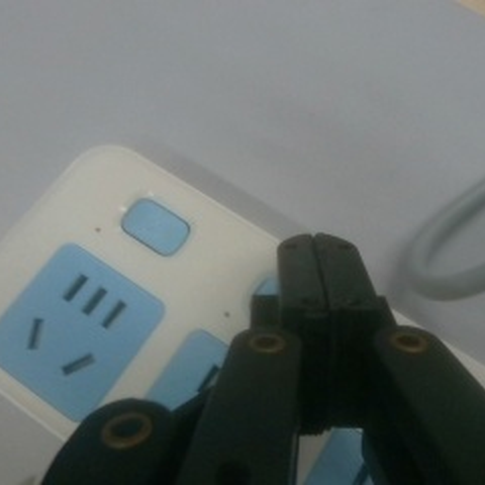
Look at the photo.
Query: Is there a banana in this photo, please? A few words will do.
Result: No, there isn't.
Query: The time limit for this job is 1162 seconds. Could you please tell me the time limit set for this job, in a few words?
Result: 1162 seconds
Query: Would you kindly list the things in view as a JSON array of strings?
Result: ["black gripper", "white power strip", "blue sockets", "blue switch buttons", "grey cable", "light grey surface"]
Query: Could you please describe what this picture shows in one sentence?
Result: A black robotic gripper is held over a white power strip with blue sockets and buttons, lying on a light grey surface beside a grey cable.
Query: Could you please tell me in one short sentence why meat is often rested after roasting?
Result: Resting helps the meat keep its juices when it is cut.
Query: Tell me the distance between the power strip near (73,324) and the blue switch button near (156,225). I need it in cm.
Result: 3.3
